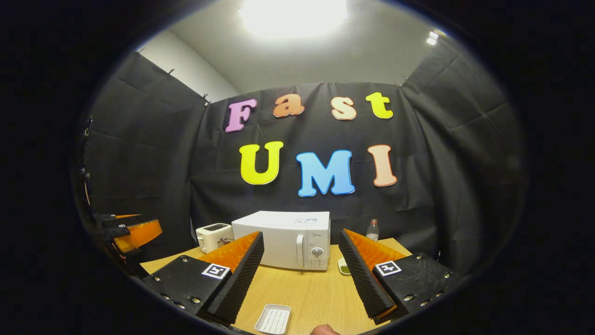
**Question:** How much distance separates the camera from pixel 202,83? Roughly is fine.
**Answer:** 140 cm or so.

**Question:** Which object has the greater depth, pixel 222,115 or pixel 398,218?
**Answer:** Pixel 222,115, I'd say.

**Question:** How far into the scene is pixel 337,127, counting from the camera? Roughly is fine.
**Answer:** Estimated at 95 cm.

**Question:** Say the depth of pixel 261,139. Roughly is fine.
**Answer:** 101 cm.

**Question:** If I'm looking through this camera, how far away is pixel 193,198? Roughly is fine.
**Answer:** It's about 98 cm away.

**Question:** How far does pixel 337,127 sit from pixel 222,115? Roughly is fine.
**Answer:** My estimate is 97 cm.

